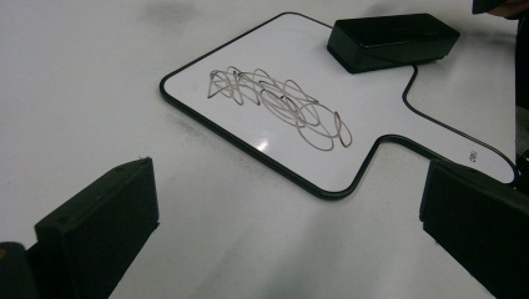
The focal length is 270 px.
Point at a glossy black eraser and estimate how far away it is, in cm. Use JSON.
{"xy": [377, 42], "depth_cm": 23.3}
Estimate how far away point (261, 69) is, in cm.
23.5
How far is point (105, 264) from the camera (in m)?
0.065
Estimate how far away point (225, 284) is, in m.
0.128
